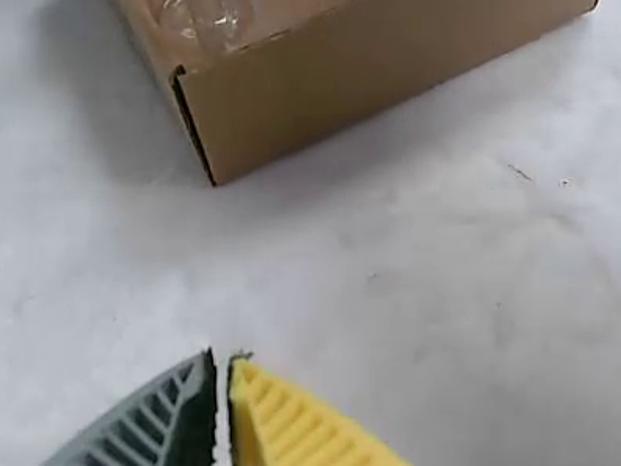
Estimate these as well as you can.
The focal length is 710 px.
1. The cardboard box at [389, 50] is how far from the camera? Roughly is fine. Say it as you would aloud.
Two hundred thirty millimetres.
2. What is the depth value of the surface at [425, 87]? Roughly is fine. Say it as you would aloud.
Two hundred fifty-four millimetres.
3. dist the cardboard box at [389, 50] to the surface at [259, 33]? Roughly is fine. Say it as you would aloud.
Sixty-eight millimetres.
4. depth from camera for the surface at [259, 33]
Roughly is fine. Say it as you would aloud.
Two hundred seventy-seven millimetres.
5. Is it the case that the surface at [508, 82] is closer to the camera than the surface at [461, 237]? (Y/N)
N.
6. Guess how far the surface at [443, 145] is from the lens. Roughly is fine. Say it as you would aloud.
Two hundred forty-two millimetres.
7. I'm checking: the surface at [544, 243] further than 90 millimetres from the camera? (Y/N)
Y.
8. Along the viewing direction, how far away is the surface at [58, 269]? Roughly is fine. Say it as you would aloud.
Two hundred twenty-eight millimetres.
